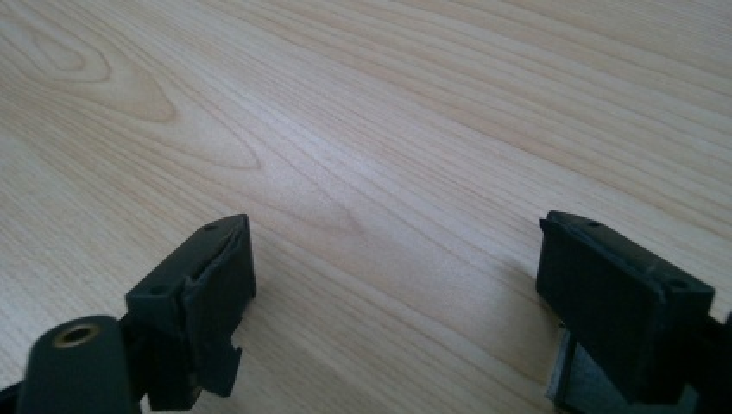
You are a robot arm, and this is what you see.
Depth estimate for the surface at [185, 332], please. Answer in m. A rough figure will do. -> 0.06 meters.
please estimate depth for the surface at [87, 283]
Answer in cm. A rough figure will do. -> 11 centimeters.
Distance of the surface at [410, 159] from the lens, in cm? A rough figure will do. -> 13 centimeters.
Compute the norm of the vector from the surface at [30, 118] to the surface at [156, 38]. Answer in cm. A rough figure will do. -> 6 centimeters.
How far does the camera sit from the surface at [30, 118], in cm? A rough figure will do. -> 14 centimeters.
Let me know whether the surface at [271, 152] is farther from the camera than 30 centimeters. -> No.
